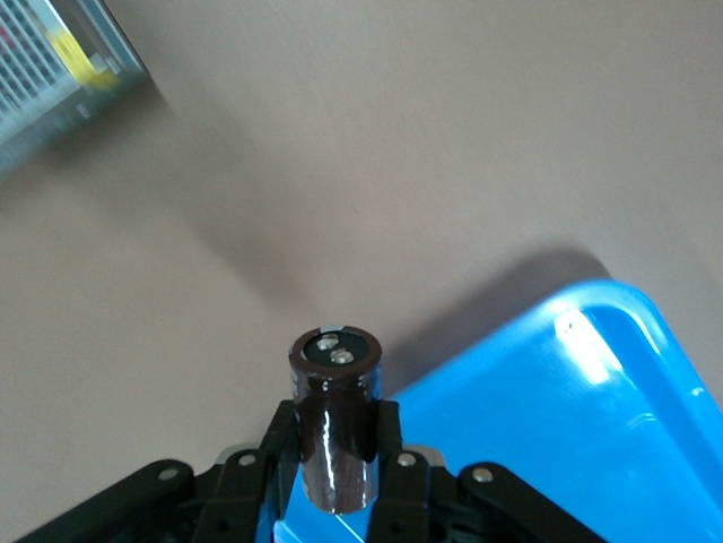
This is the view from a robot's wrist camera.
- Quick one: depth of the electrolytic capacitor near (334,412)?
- Around 13.7 cm
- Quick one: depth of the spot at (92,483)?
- Around 30.6 cm
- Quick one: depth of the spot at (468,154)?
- Around 23.1 cm
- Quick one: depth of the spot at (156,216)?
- Around 24.6 cm
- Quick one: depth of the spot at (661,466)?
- Around 28.5 cm
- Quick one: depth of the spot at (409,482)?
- Around 10.8 cm
